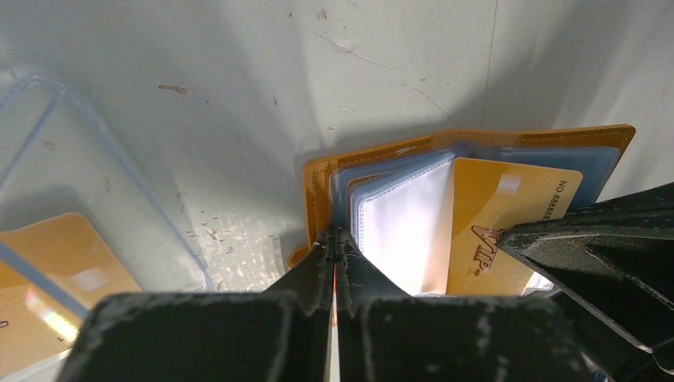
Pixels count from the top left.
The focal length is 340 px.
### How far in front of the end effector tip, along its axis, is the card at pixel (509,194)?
around 16 mm

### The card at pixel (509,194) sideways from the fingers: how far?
right: 78 mm

